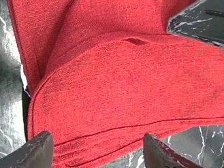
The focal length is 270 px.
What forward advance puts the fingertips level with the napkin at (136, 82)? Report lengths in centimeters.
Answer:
10.5 cm.
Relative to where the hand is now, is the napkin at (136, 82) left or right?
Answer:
Right.
